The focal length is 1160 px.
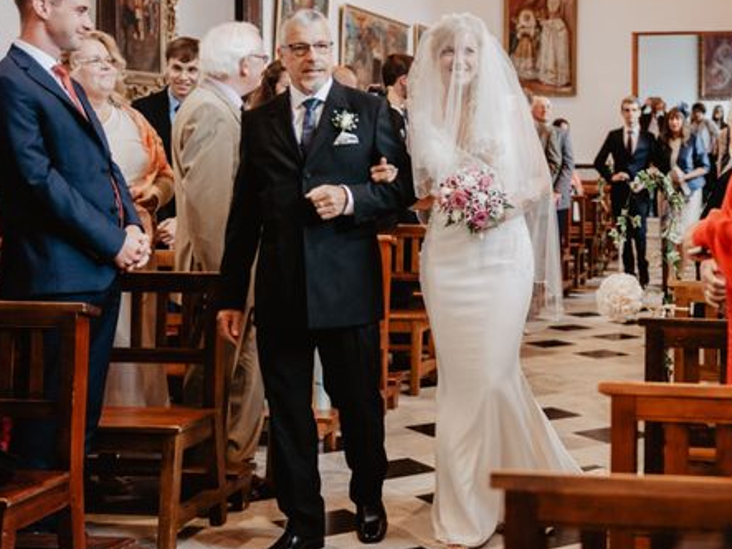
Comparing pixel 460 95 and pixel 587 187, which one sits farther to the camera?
pixel 587 187

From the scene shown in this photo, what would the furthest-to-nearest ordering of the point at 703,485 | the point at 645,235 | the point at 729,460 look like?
1. the point at 645,235
2. the point at 729,460
3. the point at 703,485

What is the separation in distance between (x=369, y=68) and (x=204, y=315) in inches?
332

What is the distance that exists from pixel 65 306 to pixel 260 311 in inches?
34.2

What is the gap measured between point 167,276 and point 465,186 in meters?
1.16

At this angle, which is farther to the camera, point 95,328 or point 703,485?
point 95,328

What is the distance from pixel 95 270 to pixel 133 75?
4.85 metres

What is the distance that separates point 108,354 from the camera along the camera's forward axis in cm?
387

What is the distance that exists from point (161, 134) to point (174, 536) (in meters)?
2.80

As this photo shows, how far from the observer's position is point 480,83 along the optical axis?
4.16m

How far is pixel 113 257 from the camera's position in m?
3.75

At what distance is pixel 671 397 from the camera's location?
7.16 feet

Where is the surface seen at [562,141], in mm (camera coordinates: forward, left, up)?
(11409, -1952, 1321)

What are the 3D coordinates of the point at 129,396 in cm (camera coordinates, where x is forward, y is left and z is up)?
(492, 99, -51)

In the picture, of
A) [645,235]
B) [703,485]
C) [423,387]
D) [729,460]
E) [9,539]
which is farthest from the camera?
[645,235]

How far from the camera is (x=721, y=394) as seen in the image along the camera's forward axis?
2.14m

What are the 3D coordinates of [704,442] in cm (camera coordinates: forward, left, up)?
(399, -118, -58)

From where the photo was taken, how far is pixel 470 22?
165 inches

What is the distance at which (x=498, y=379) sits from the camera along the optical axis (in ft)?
13.7

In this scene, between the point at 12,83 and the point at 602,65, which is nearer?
the point at 12,83

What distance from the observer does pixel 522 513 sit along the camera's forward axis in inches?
57.7

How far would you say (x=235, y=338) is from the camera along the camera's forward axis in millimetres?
4093

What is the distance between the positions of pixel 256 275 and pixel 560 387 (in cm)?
377
